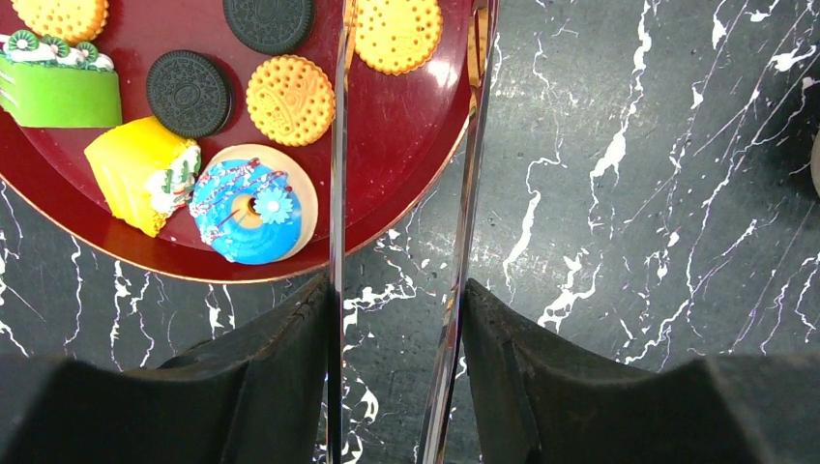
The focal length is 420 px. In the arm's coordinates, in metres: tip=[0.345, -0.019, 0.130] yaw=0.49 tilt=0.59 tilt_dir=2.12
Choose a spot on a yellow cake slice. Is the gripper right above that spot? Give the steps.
Yellow cake slice: pixel (143, 159)
Going straight down, the gripper lands at: (405, 212)
Offset right in the picture: about -0.133 m
Offset up in the picture: about 0.036 m
Picture right, in the arm's axes = (cos(yaw), sin(yaw)) = (cos(0.49), sin(0.49)) = (0.882, 0.471)
Picture up, in the arm's axes = (-sin(yaw), cos(yaw)) = (-0.471, 0.882)
Move = offset right * picture right + offset up * picture up = -0.133 * (0.882, 0.471) + 0.036 * (-0.471, 0.882) = (-0.134, -0.031) m
New position = tip + move = (0.345, -0.019) + (-0.134, -0.031) = (0.211, -0.050) m
Length of the move = sqrt((-0.134)^2 + (-0.031)^2) = 0.138 m
Lined up (within 0.02 m)? 0.138 >= 0.02, so no
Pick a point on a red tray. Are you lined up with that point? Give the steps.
Red tray: pixel (408, 106)
Going straight down, the gripper lands at: (405, 212)
Offset right in the picture: about 0.002 m
Offset up in the picture: about 0.063 m
Picture right, in the arm's axes = (cos(yaw), sin(yaw)) = (cos(0.49), sin(0.49)) = (0.882, 0.471)
Picture up, in the arm's axes = (-sin(yaw), cos(yaw)) = (-0.471, 0.882)
Move = offset right * picture right + offset up * picture up = 0.002 * (0.882, 0.471) + 0.063 * (-0.471, 0.882) = (-0.028, 0.057) m
New position = tip + move = (0.345, -0.019) + (-0.028, 0.057) = (0.317, 0.038) m
Length of the move = sqrt((-0.028)^2 + 0.057^2) = 0.064 m
Lined up (within 0.02 m)? 0.064 >= 0.02, so no
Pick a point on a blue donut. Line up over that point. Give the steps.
Blue donut: pixel (243, 188)
Going straight down, the gripper lands at: (405, 212)
Offset right in the picture: about -0.084 m
Offset up in the picture: about 0.020 m
Picture right, in the arm's axes = (cos(yaw), sin(yaw)) = (cos(0.49), sin(0.49)) = (0.882, 0.471)
Picture up, in the arm's axes = (-sin(yaw), cos(yaw)) = (-0.471, 0.882)
Move = offset right * picture right + offset up * picture up = -0.084 * (0.882, 0.471) + 0.020 * (-0.471, 0.882) = (-0.084, -0.022) m
New position = tip + move = (0.345, -0.019) + (-0.084, -0.022) = (0.261, -0.041) m
Length of the move = sqrt((-0.084)^2 + (-0.022)^2) = 0.087 m
Lined up before moving (within 0.02 m)? 0.087 >= 0.02, so no
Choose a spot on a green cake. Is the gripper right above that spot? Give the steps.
Green cake: pixel (58, 77)
Going straight down, the gripper lands at: (405, 212)
Offset right in the picture: about -0.170 m
Offset up in the picture: about 0.076 m
Picture right, in the arm's axes = (cos(yaw), sin(yaw)) = (cos(0.49), sin(0.49)) = (0.882, 0.471)
Picture up, in the arm's axes = (-sin(yaw), cos(yaw)) = (-0.471, 0.882)
Move = offset right * picture right + offset up * picture up = -0.170 * (0.882, 0.471) + 0.076 * (-0.471, 0.882) = (-0.186, -0.013) m
New position = tip + move = (0.345, -0.019) + (-0.186, -0.013) = (0.159, -0.032) m
Length of the move = sqrt((-0.186)^2 + (-0.013)^2) = 0.186 m
Lined up (within 0.02 m)? 0.186 >= 0.02, so no
